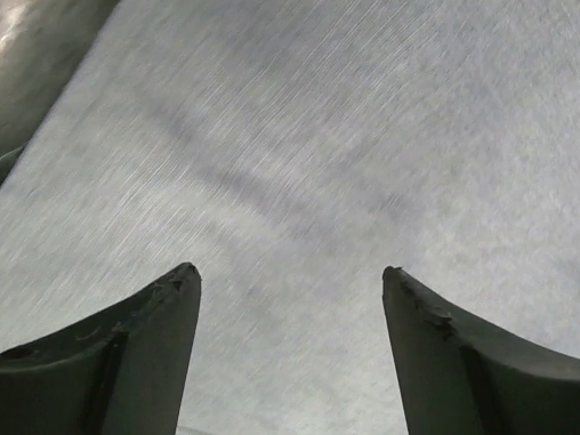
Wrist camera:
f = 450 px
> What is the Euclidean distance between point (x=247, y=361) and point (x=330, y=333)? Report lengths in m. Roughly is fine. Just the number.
0.05
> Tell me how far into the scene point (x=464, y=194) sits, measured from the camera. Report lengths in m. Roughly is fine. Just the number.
0.23
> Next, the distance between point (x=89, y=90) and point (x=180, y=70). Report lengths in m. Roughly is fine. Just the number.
0.03
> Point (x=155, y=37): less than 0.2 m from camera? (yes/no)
Yes
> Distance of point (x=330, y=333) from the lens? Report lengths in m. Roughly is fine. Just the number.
0.27
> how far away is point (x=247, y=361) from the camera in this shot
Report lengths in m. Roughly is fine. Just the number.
0.27
